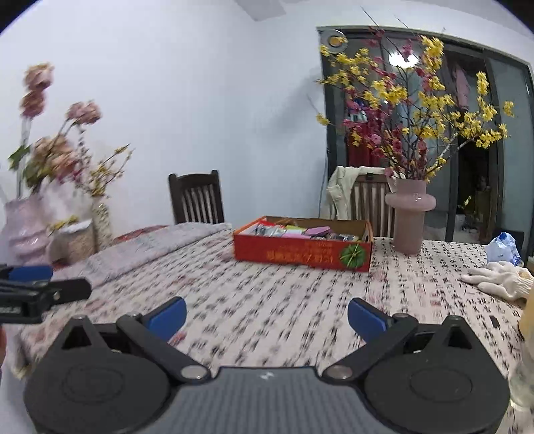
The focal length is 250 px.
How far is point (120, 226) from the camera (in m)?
0.90
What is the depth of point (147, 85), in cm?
89.2
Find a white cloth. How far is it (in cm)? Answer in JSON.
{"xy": [336, 207], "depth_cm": 138.7}
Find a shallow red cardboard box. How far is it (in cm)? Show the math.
Location: (325, 253)
Edge pixels: (233, 240), (372, 246)
Span in the image = √((372 - 233)² + (246 - 240)²) = 139 px
Real span ≈ 32.1 cm
Depth = focal length · real span / span in the image = 250 · 32.1 / 139 = 57.7 cm
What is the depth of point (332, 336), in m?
0.32
